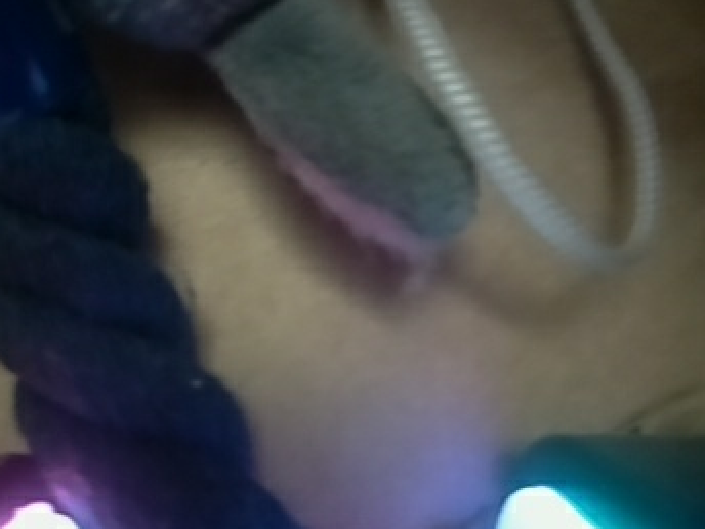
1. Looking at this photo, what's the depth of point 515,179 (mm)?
About 71 mm from the camera.
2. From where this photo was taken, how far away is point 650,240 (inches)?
About 2.8 in.
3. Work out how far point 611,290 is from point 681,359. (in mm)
Close to 10 mm.
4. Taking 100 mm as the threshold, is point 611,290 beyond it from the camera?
No
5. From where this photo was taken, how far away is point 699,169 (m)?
Approximately 0.074 m.
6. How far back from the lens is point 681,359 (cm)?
Looks like 7.1 cm.
